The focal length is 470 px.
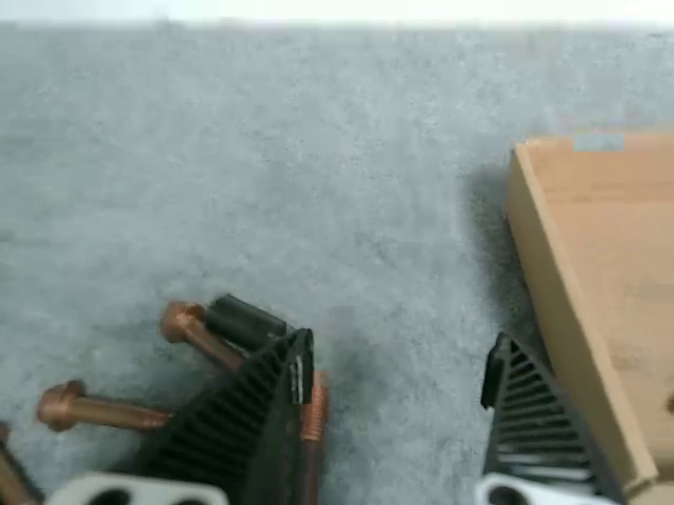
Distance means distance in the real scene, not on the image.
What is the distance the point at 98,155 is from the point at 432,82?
23.1 centimetres

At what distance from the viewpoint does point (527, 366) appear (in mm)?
107

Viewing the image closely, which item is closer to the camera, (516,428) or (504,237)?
(516,428)

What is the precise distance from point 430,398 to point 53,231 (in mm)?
222

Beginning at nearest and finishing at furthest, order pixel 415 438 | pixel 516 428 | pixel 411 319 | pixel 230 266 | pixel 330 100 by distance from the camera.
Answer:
pixel 516 428 < pixel 415 438 < pixel 411 319 < pixel 230 266 < pixel 330 100

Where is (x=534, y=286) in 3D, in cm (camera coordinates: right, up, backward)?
(8.1, -1.5, -20.8)

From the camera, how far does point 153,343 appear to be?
21.5cm

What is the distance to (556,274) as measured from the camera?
0.587 feet

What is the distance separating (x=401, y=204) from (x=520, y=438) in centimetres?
18.5

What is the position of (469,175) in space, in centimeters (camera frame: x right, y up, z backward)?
(6.9, 4.5, -27.5)

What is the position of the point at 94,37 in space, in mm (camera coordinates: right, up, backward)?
(-227, 192, -422)

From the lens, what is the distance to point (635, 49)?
352 mm

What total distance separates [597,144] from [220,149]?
0.707 ft

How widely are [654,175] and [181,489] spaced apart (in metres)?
0.257

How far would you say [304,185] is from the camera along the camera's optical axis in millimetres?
278

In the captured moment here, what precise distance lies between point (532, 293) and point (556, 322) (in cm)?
3.0

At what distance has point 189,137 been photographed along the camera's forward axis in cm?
31.6

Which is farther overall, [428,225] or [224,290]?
[428,225]

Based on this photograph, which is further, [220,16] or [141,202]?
[220,16]

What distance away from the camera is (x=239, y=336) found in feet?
0.658

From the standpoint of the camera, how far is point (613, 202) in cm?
24.9

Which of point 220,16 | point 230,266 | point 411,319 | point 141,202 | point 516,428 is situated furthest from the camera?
point 220,16

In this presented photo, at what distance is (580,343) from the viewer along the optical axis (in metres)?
0.161
